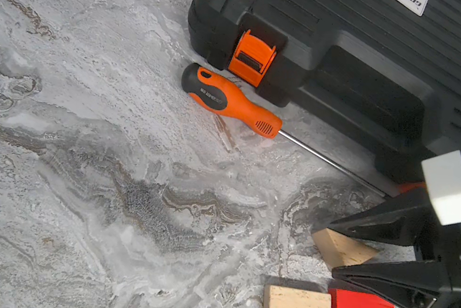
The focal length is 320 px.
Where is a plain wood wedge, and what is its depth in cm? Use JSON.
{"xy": [341, 247], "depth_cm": 29.2}
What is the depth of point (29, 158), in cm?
28.5
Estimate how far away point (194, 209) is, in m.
0.300
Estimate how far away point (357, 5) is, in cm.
30.7
